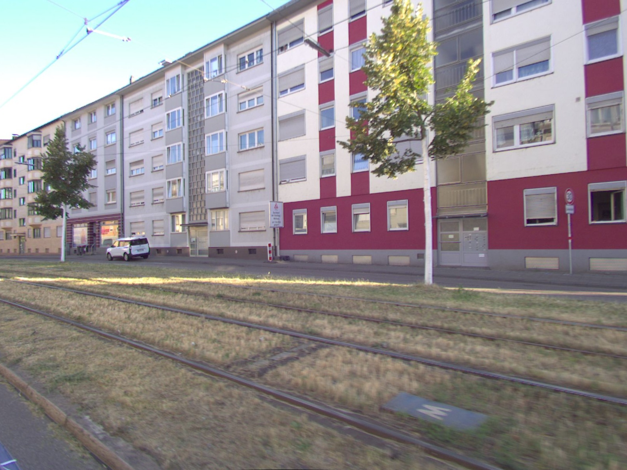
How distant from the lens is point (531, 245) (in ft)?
54.9

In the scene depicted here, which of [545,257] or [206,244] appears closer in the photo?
[545,257]

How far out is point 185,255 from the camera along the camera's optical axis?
30.8m

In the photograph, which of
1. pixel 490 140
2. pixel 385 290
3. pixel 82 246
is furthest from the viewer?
pixel 82 246

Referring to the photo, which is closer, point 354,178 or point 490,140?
point 490,140

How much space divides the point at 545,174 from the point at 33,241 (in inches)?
2171

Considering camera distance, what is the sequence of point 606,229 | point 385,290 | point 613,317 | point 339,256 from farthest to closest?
point 339,256, point 606,229, point 385,290, point 613,317

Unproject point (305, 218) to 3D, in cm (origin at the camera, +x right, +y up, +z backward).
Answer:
(-51, 99, -2454)

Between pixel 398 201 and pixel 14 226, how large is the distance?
55.3m

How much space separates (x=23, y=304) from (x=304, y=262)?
1687cm

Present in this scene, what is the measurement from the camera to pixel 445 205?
18.9 metres

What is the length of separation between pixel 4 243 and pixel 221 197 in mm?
45981

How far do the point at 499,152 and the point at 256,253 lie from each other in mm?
15631

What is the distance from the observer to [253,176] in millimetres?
26562

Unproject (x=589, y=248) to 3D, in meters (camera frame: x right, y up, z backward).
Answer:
(10.43, -0.48, -15.59)

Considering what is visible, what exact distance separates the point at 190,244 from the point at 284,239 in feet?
32.2

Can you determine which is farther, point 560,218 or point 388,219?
point 388,219

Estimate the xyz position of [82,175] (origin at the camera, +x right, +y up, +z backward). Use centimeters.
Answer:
(-1434, 361, -2333)

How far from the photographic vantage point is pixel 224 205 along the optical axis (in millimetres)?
27572

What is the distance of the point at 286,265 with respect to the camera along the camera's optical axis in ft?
70.0

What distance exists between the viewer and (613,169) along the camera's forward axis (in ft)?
49.8

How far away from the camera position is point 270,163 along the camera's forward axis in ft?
83.8

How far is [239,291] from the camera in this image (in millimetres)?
9151
